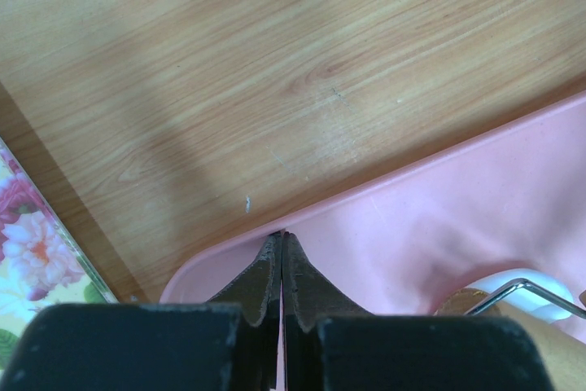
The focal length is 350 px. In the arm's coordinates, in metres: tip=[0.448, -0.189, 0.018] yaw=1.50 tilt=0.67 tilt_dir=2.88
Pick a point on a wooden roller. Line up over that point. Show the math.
Wooden roller: at (577, 366)
Where the gripper would land: (280, 236)
Gap right in the image ≈ 0.111 m
Gap up in the image ≈ -0.043 m
Image right, in the arm's axes = (cos(yaw), sin(yaw)) = (cos(1.50), sin(1.50)) = (0.071, 0.997)
Image up, in the arm's axes = (-sin(yaw), cos(yaw)) = (-0.997, 0.071)
Move = gap right · image right + gap up · image up = 0.111 · (0.071, 0.997) + (-0.043) · (-0.997, 0.071) = (0.051, 0.108) m
Target = tip + move = (0.448, -0.189) + (0.051, 0.108) = (0.499, -0.081) m
Distance to move = √(0.051² + 0.108²) = 0.119 m
Lined up already (within 0.02 m)? 0.119 ≥ 0.02, so no
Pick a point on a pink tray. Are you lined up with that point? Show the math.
Pink tray: at (508, 203)
Where the gripper would land: (280, 236)
Gap right in the image ≈ 0.112 m
Gap up in the image ≈ 0.011 m
Image right, in the arm's axes = (cos(yaw), sin(yaw)) = (cos(1.50), sin(1.50)) = (0.071, 0.997)
Image up, in the arm's axes = (-sin(yaw), cos(yaw)) = (-0.997, 0.071)
Move = gap right · image right + gap up · image up = 0.112 · (0.071, 0.997) + 0.011 · (-0.997, 0.071) = (-0.003, 0.112) m
Target = tip + move = (0.448, -0.189) + (-0.003, 0.112) = (0.445, -0.077) m
Distance to move = √((-0.003)² + 0.112²) = 0.112 m
Lined up (within 0.02 m)? 0.112 ≥ 0.02, so no
